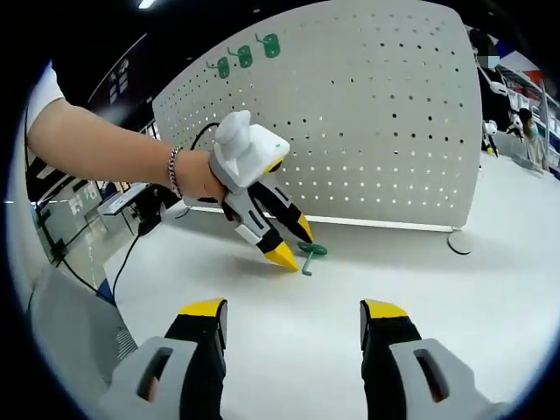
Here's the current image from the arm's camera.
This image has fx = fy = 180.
1. Please report the distance between the lens and point (311, 260). Round it. Spell it out.
twenty-six centimetres
2. Find the distance between point (194, 285) and point (257, 223). Round it. Spell it out.
sixteen centimetres
3. Let me know the depth of point (249, 288). Round it. Spell it out.
twenty-four centimetres
4. What is the distance between point (311, 260) and point (249, 288), measured point to point? Round it. Spell it out.
ten centimetres
